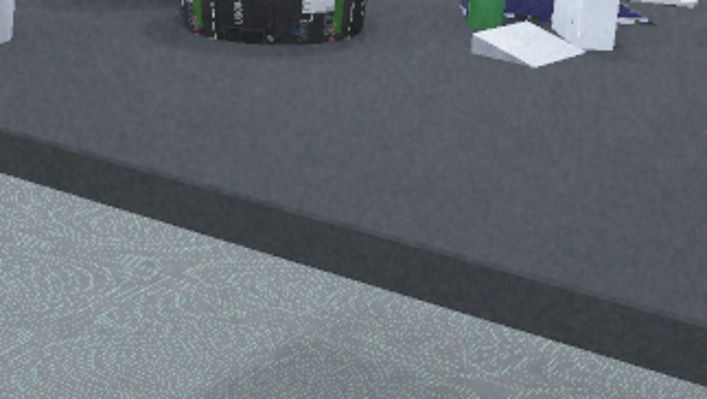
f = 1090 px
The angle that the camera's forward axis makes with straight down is 69°.
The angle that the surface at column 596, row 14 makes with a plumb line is 0°.
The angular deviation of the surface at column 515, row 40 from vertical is 76°.
